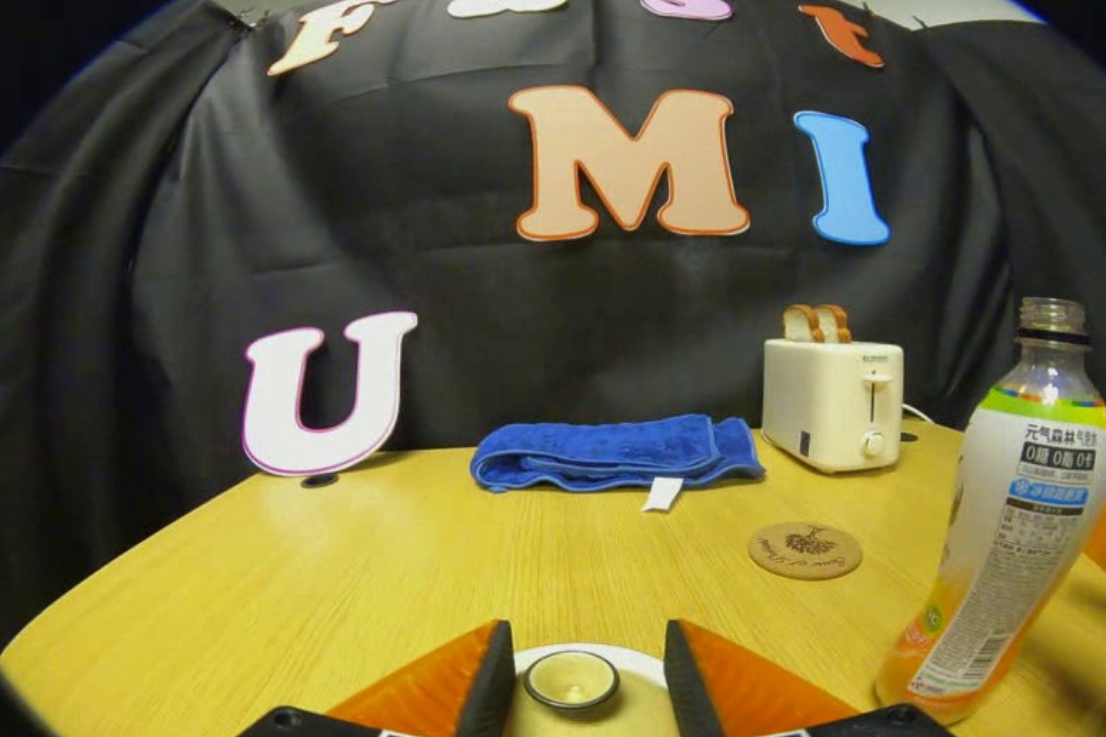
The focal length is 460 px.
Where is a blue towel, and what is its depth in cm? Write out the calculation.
Pixel: (586, 457)
Edges: (471, 459), (754, 448)
Span in pixels = √((754 - 471)² + (459 - 448)²) = 283 px
True span ≈ 33.5 cm
Depth = focal length · true span / span in pixels = 460 · 33.5 / 283 = 54.5 cm
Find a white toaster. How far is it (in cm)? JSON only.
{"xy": [828, 382], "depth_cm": 42.0}
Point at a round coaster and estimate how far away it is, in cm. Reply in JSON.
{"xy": [796, 550], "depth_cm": 29.1}
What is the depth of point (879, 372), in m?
0.393
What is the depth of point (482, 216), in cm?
59.6
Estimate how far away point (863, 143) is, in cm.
54.1
